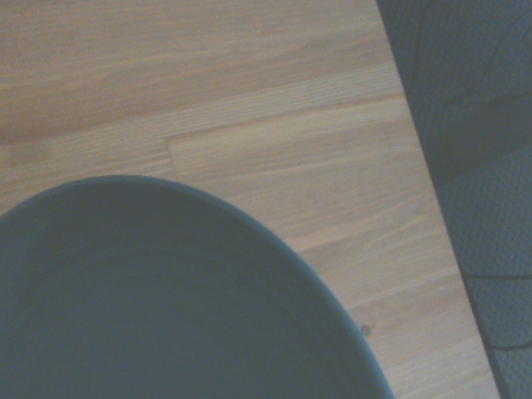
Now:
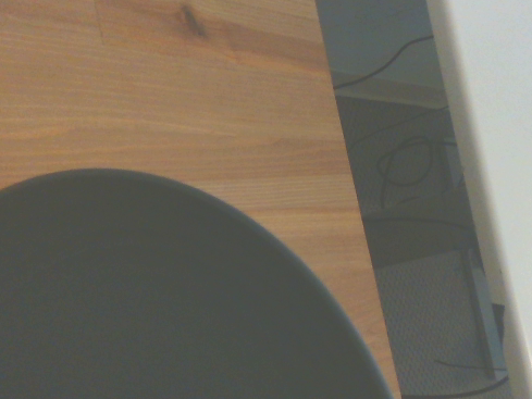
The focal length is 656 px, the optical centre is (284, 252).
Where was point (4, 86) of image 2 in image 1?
[50, 50]
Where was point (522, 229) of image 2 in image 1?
out of view
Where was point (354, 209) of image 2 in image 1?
[398, 95]
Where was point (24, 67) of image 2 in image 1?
[64, 32]
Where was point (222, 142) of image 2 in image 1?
[247, 58]
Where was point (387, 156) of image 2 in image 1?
out of view
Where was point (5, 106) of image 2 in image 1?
[53, 66]
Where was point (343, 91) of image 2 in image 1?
out of view
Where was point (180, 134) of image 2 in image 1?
[205, 59]
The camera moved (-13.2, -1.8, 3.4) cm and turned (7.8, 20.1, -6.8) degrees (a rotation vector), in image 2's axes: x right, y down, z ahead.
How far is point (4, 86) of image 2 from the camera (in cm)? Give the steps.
Same point in image 1: (50, 50)
Lens distortion: small
Corrected for the turn = (50, 50) rotated by (-7.8, -20.1, 6.8) degrees = (-216, 68)
Shift in x = -216 − 4 = -220 px
Pixels from centre = -216 − 284 = -500 px
Depth = (focal length × move right − pixels from centre × move ahead) / shift = (656 × (-13.2) − (-500) × 3.4) / (-220) = (-8659.2 − (-1700)) / (-220) = -6959.2 / (-220) = 31.6 cm
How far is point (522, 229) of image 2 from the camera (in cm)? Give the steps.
Same point in image 1: out of view, so can't triangulate
Estimated depth ≈ 58.7 cm
